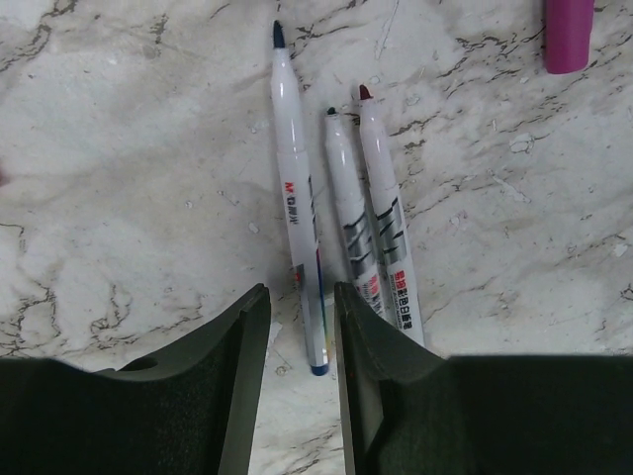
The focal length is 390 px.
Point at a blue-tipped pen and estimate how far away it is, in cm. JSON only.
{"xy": [297, 198], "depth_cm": 13.0}
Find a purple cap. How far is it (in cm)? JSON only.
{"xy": [568, 35], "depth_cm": 11.0}
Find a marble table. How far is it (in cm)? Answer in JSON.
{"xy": [119, 178], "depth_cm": 12.7}
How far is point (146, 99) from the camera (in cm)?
11.6
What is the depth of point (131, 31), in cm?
10.7
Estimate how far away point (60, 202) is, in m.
0.129
